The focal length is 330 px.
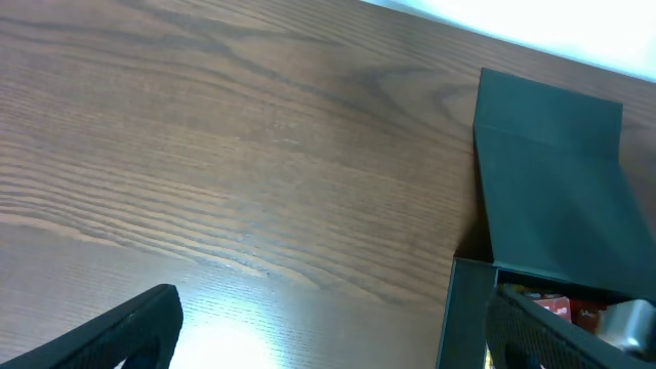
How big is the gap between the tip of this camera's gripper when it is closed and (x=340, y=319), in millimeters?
300

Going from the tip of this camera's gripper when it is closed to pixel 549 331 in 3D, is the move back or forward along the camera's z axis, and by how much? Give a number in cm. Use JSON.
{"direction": "back", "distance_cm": 2.8}

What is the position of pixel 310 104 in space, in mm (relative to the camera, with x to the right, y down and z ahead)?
(-25, -96, 396)

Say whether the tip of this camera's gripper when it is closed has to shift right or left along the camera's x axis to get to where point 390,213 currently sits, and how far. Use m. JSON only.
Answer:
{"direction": "right", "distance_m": 0.070}

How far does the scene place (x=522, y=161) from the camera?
0.394 meters

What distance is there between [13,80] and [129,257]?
0.235 meters

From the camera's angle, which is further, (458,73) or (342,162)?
(458,73)

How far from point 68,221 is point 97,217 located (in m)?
0.030

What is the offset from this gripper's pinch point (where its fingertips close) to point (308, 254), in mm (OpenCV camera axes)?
(-25, 45, 280)

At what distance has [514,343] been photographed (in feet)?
0.266

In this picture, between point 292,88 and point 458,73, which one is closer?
point 292,88

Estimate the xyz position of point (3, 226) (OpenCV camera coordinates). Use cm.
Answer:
(-34.3, 4.3, 34.5)

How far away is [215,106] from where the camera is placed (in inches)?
15.11

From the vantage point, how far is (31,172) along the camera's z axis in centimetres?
35.4

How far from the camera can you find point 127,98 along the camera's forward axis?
0.374m

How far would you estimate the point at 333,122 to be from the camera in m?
0.397

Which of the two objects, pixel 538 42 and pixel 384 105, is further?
pixel 538 42

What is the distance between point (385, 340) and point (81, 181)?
1.243ft

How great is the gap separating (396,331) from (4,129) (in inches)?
19.03

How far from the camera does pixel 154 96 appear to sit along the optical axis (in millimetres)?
378

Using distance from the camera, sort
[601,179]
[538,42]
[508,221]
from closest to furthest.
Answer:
[508,221]
[601,179]
[538,42]

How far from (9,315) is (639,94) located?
2.612ft

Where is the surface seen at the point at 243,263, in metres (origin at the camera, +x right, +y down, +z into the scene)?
(-0.096, 0.087, 0.367)

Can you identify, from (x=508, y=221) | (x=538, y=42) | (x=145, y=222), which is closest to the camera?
(x=508, y=221)

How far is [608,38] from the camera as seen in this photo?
1.368ft

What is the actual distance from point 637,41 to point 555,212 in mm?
259

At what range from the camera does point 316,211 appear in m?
0.382
